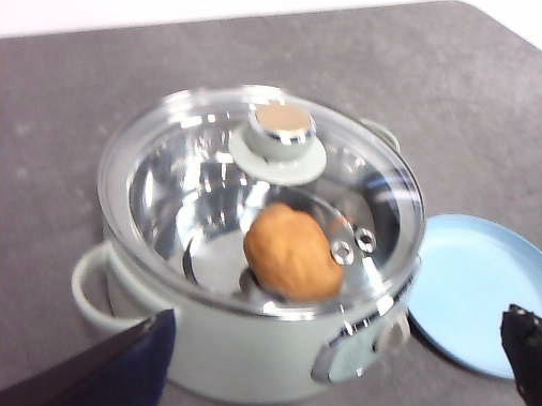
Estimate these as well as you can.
To line up the gripper with the orange-brown potato, which way, left or right, should the gripper be moved in the camera's view?
left
If a cloth were dragged sideways across the view toward the left, which would be the final one it met, the lid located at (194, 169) or the orange-brown potato?
the lid
If this photo were turned upside down, would the rounded knob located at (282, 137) show up to the right or left of the lid?
left
